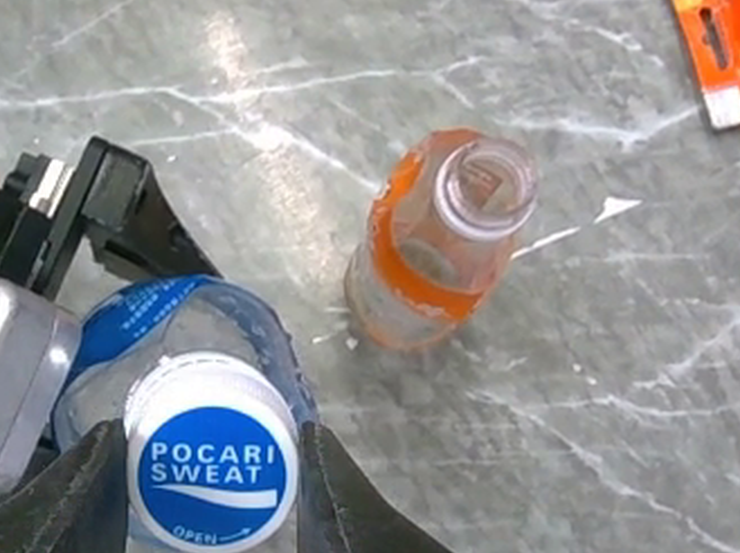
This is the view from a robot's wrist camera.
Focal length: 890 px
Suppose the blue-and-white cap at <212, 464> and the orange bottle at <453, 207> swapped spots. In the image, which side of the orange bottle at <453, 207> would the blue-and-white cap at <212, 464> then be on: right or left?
right
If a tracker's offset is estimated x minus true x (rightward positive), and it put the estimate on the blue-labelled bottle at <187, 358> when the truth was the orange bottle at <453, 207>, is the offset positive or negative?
negative
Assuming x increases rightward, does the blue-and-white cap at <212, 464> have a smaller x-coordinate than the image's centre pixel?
yes
